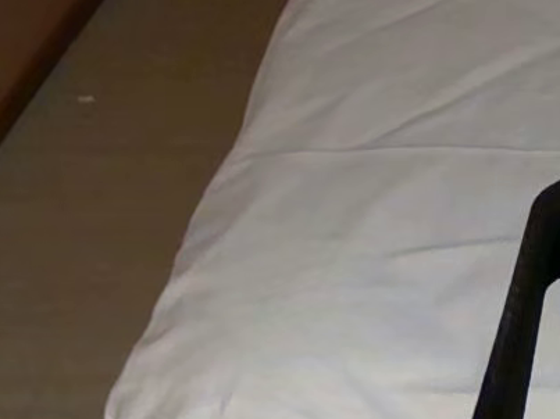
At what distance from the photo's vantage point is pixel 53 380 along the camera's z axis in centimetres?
131.2

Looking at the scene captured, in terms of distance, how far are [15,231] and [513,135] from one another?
114.6 centimetres

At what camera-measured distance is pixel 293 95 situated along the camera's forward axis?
1.970 ft

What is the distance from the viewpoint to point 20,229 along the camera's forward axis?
1535 mm

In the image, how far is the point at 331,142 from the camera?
0.553 meters

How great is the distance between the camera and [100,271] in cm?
143.3

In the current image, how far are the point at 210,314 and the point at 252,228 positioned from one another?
0.054m

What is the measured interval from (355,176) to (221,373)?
13.3 cm

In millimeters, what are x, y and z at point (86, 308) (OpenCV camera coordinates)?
(-262, 143, 1391)

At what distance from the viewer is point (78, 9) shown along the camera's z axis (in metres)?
1.936

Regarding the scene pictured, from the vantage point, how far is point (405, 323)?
0.456 meters

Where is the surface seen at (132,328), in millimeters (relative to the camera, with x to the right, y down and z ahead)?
(-195, 167, 1347)

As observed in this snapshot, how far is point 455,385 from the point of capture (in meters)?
0.435

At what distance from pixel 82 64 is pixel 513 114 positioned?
1383 millimetres

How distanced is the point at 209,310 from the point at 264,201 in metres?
0.071

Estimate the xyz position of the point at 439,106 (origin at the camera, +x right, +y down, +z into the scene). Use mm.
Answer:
(99, -64, 557)

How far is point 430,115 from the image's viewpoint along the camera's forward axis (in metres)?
0.551

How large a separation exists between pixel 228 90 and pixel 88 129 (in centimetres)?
24.2

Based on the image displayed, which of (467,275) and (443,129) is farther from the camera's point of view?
(443,129)
